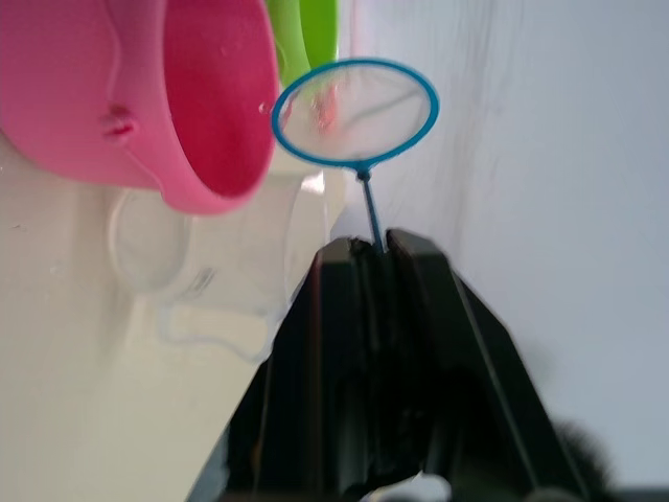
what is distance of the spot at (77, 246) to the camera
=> I'd say 20.4 cm.
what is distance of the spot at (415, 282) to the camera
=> I'd say 6.7 cm.
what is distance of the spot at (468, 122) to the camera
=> I'd say 64.1 cm.
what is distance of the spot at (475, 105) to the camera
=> I'd say 62.8 cm.
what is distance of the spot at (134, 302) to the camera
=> I'd say 24.4 cm.
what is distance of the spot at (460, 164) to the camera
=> I'd say 67.2 cm.
